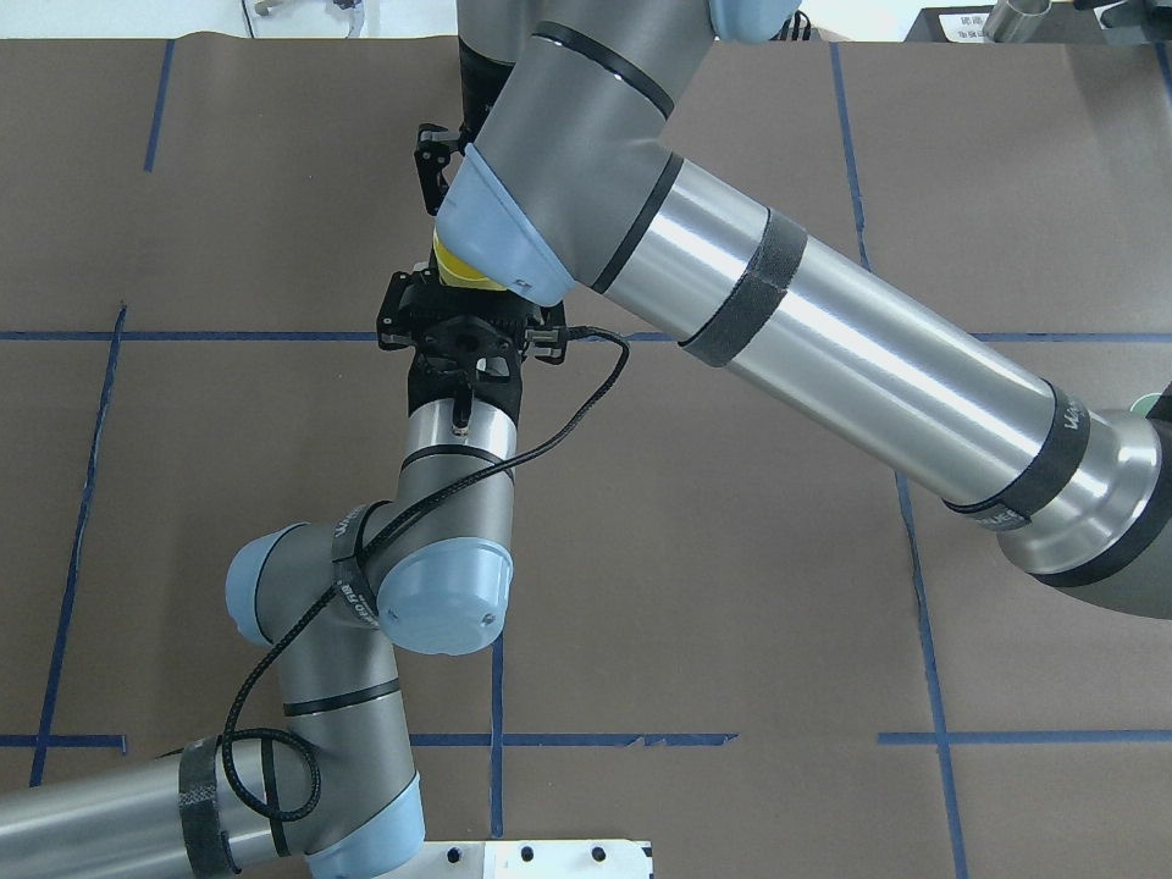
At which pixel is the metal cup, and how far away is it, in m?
(1011, 22), 1.077 m
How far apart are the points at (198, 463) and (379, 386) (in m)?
0.19
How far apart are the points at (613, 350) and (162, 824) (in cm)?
59.4
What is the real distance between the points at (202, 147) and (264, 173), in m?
0.08
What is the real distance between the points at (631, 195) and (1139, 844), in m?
0.75
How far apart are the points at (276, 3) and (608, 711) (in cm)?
104.5
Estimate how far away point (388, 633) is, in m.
0.50
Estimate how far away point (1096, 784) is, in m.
0.75
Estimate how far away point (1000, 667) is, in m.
0.79
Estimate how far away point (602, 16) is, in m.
0.37
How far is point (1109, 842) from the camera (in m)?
0.73
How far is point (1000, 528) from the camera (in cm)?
43.1
